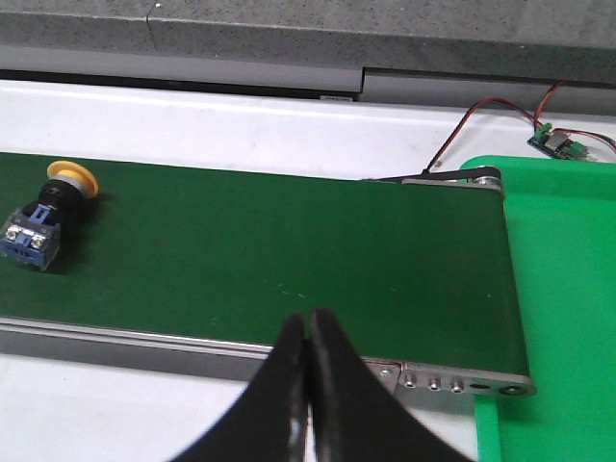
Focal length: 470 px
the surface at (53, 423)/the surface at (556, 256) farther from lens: the surface at (556, 256)
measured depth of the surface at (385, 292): 32 cm
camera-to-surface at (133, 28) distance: 50 cm
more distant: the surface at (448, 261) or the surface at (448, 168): the surface at (448, 168)
